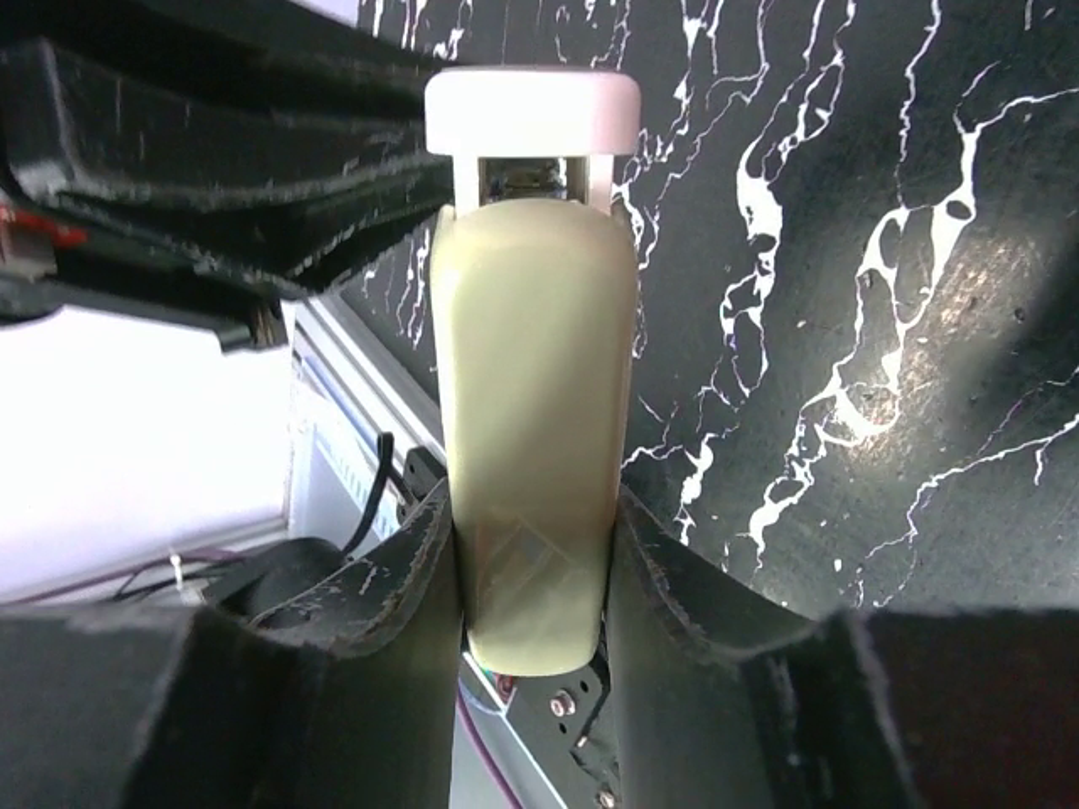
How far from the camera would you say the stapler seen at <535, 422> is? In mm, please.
Estimated at 97 mm.
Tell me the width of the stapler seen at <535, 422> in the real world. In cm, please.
Best guess: 2.7 cm.
